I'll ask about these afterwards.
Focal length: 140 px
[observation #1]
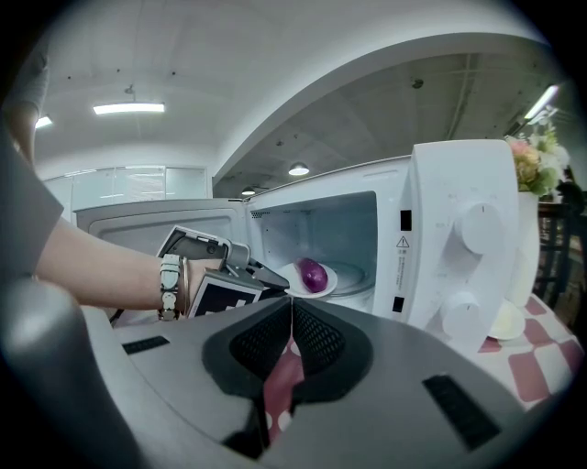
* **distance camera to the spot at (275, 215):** 40.2 cm
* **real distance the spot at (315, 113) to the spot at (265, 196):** 307.6 cm
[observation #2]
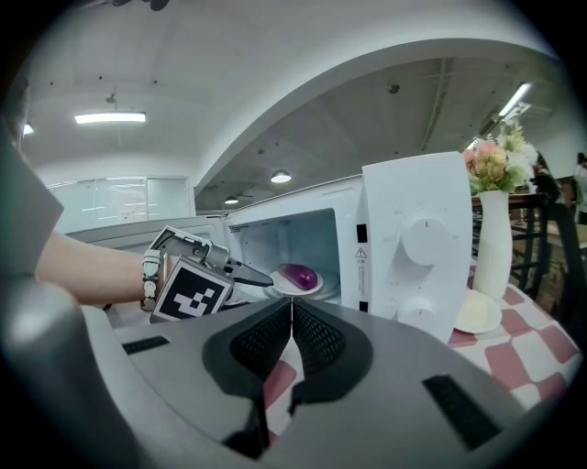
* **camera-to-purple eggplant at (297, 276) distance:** 30.6 cm
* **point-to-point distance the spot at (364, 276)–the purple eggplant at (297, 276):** 17.2 cm
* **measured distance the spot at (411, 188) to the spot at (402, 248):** 5.4 cm
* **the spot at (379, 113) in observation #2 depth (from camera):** 200.5 cm
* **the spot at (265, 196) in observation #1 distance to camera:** 28.9 cm
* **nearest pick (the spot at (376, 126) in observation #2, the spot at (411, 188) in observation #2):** the spot at (411, 188) in observation #2
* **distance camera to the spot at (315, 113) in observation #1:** 226.4 cm
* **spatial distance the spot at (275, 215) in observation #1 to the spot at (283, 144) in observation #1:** 367.6 cm
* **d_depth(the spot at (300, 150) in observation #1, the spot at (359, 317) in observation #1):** 352.8 cm
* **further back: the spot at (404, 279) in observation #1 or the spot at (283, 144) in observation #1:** the spot at (283, 144) in observation #1
